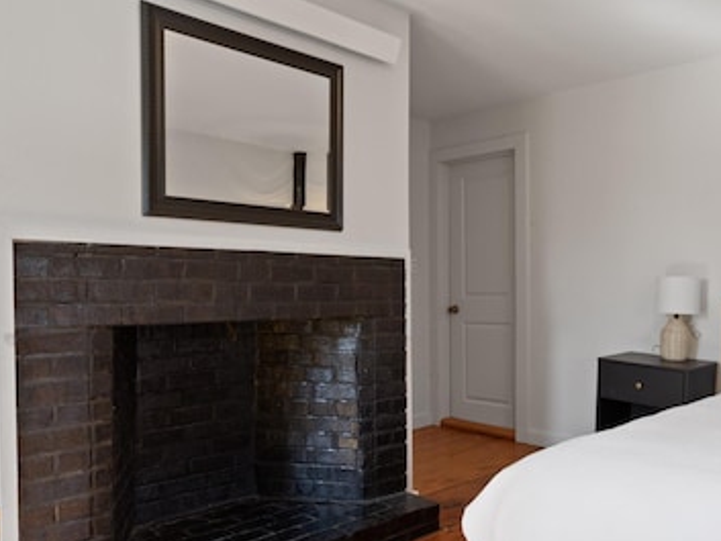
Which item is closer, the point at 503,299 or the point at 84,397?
the point at 84,397

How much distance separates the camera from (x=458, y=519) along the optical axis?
2851 millimetres

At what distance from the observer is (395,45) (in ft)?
9.37

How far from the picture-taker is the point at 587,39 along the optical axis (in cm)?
325

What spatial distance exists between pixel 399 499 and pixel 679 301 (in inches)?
71.7

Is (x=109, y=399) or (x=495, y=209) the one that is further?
(x=495, y=209)

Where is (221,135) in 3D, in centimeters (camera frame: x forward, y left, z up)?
(236, 49, 47)

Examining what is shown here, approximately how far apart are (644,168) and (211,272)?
2685 mm

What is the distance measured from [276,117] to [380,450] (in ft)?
4.79

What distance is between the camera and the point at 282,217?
2503 millimetres

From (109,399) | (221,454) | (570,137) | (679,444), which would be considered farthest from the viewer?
(570,137)

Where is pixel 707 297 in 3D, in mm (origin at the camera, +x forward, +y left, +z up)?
(3431, -1924, -149)

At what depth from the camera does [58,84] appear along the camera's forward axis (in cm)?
201

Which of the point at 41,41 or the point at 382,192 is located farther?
the point at 382,192

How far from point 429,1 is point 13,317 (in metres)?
2.09

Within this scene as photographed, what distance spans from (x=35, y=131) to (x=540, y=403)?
332cm

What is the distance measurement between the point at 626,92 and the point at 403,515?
277cm

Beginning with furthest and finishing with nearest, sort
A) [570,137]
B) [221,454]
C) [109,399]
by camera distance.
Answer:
[570,137] > [221,454] > [109,399]

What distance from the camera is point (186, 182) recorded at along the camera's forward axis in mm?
2250

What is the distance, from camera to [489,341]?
4619mm

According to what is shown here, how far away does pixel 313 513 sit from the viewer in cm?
262

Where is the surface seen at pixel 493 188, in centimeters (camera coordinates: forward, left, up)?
(461, -97, 58)

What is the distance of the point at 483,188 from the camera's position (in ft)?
15.3
